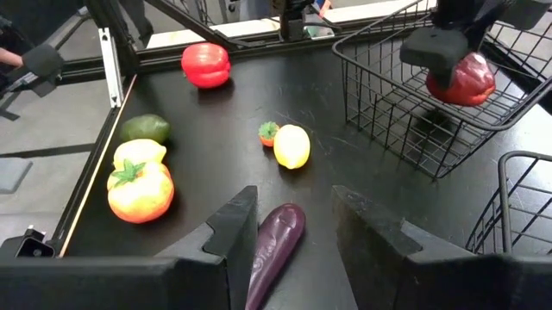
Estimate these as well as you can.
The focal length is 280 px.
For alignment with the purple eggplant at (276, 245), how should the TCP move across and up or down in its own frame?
It's 9 mm to the left and 134 mm down.
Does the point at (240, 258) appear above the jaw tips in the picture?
No.
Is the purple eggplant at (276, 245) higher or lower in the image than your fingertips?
In the image, the purple eggplant at (276, 245) appears lower than the fingertips.
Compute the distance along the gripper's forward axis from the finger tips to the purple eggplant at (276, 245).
141 mm along the approach axis.
